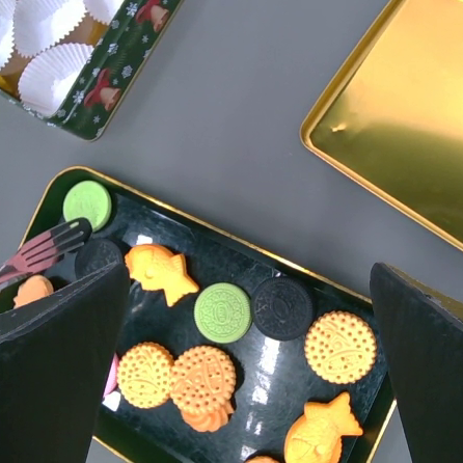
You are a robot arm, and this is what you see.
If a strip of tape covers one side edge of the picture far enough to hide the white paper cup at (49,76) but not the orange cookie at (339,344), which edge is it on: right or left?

Left

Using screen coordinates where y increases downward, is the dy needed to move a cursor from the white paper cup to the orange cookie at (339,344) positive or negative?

Positive

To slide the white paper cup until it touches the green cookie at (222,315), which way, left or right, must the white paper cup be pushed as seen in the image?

Right

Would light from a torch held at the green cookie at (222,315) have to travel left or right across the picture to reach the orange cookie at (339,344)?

Right

